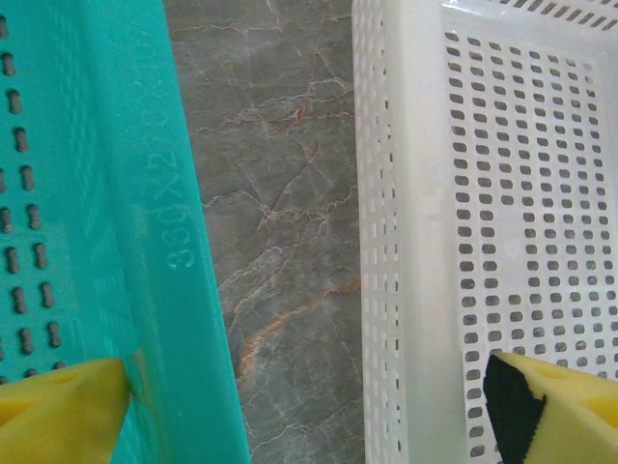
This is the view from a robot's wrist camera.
1. For the tool to point directly at the white basket located at 486,113, does it move up or down in the camera picture?
up
2. For the tool to point directly at the teal basket located at 129,256, does it move up or down in the camera picture?
up
3. What is the remaining forward travel for the fingers to reach the white basket located at 486,113? [centimeters] Leave out the unit.
15.0
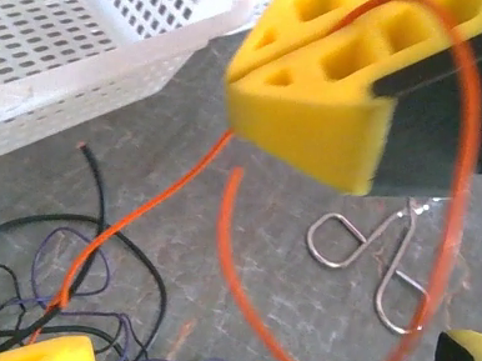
4. For the tool to point directly at the white basket located at 34,3, does it move up or down in the camera picture?
up
5. What is the remaining forward travel for the fingers to reach the white basket located at 34,3? [centimeters] Leave out the unit.
32.7
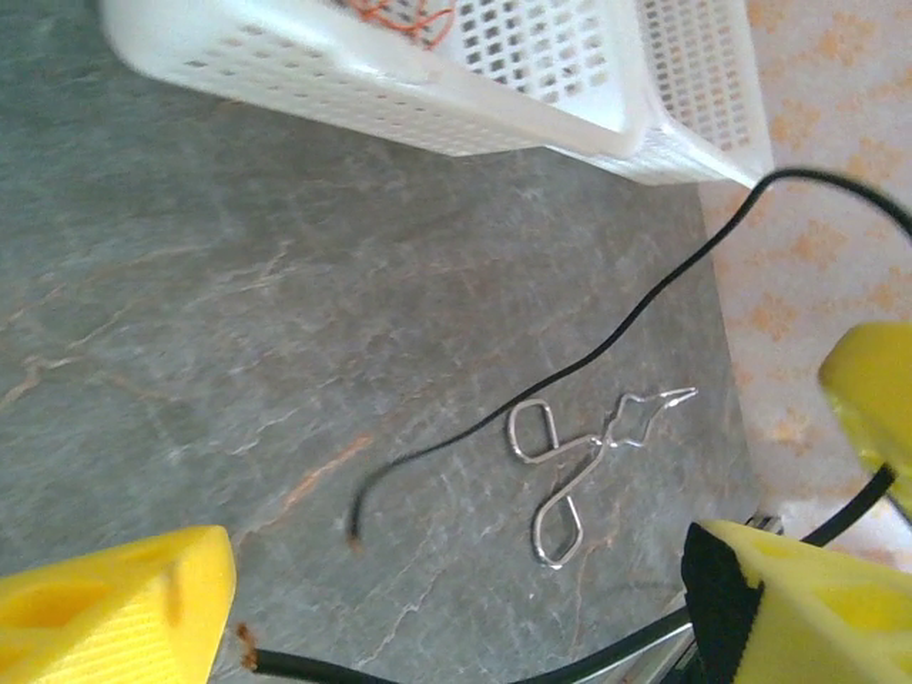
6. For the tool to point directly at the white basket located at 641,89, does it move up or down in the camera picture?
up
7. What is the remaining forward travel for the fingers to reach the white basket? [centimeters] Leave out the unit.
25.7
